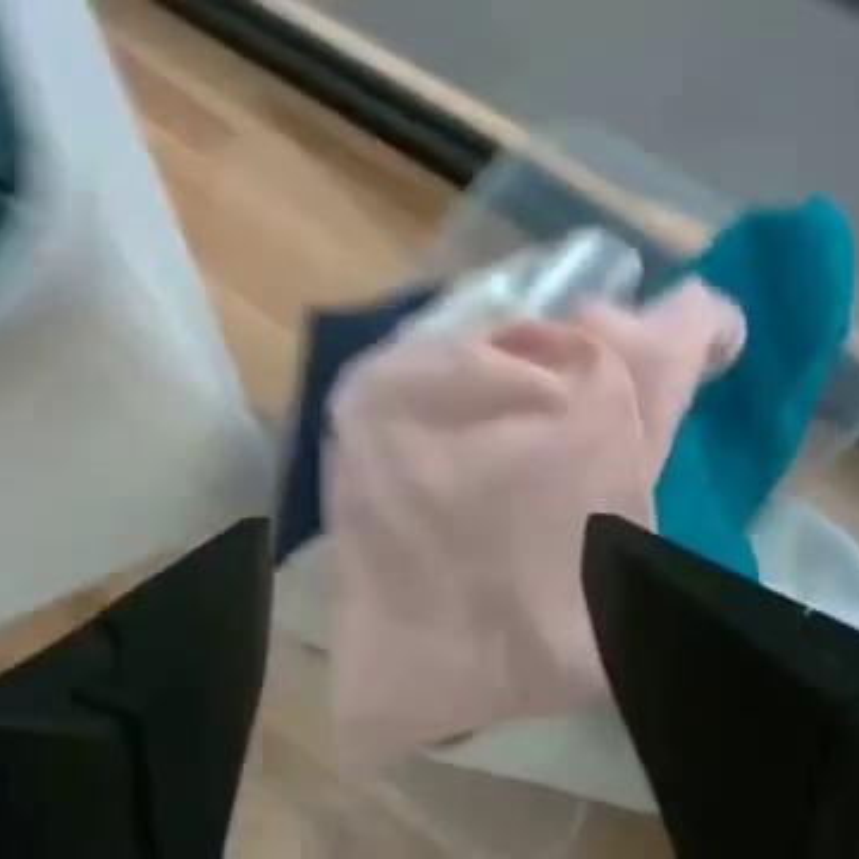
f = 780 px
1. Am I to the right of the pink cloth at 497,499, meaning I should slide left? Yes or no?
no
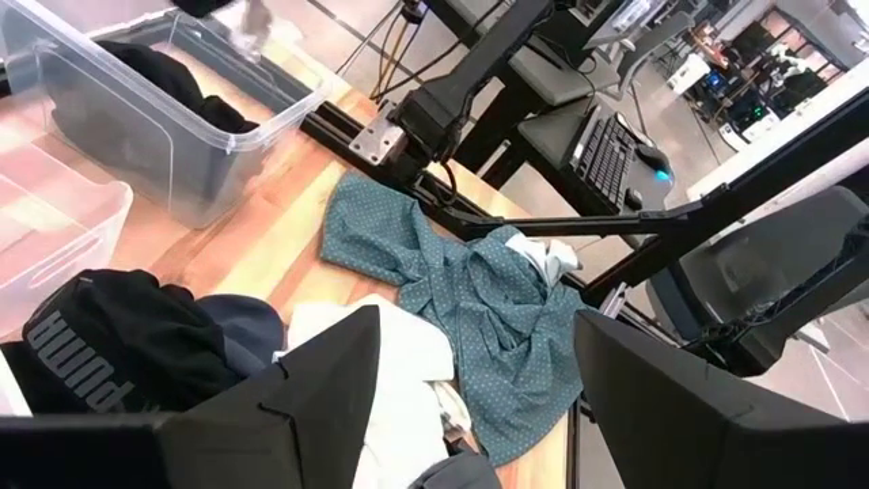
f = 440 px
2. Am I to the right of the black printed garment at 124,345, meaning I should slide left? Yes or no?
yes
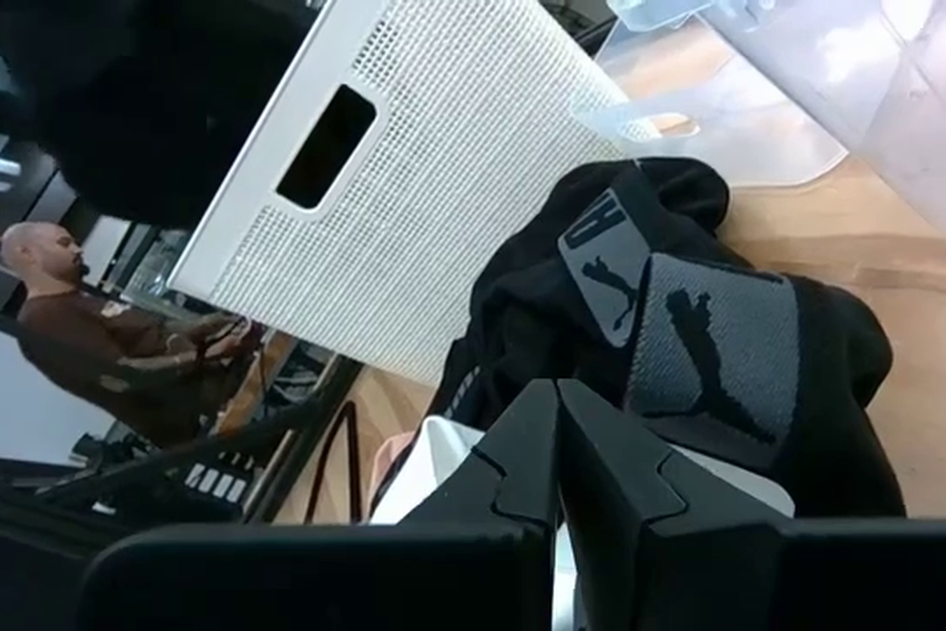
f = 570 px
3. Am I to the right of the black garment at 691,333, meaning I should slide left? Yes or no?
no
